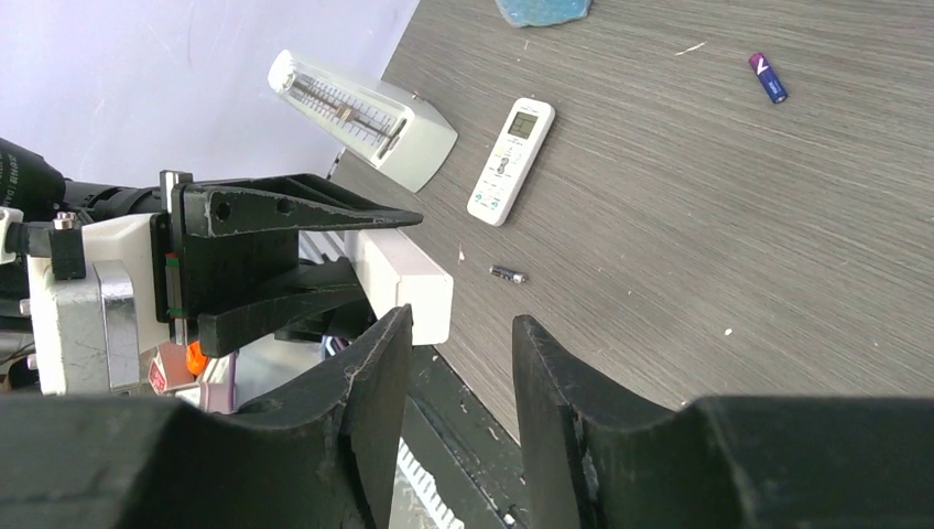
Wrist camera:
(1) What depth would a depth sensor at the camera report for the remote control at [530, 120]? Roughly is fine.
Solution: 19 inches
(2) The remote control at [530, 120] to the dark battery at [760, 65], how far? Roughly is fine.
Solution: 8 inches
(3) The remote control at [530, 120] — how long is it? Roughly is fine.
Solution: 5 inches
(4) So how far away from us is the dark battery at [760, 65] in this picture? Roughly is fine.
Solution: 14 inches
